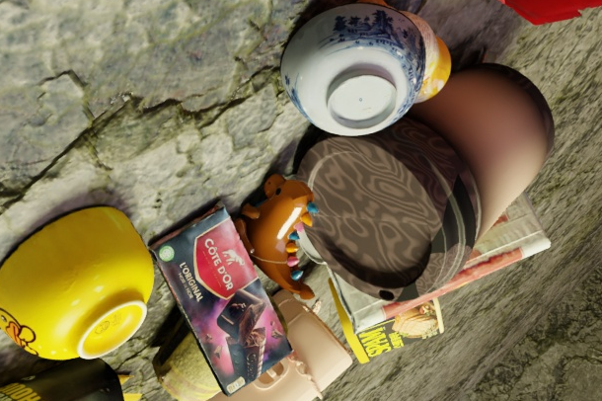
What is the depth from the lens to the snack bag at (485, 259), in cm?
93.5
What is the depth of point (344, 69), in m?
0.652
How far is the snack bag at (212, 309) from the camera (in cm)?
76.8
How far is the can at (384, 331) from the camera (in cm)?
101.4
